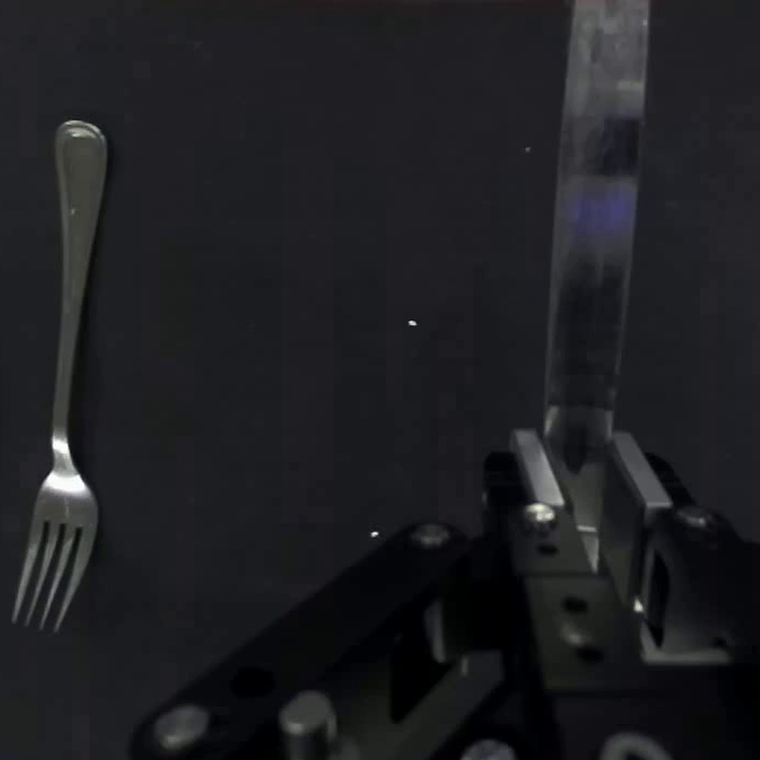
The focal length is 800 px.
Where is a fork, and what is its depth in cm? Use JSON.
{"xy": [64, 506], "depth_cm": 30.9}
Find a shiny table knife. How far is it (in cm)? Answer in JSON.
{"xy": [598, 251], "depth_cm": 15.6}
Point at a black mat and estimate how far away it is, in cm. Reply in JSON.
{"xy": [306, 327], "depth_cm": 28.1}
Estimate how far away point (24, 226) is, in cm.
28.3
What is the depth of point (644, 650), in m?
0.093
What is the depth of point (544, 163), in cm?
25.8
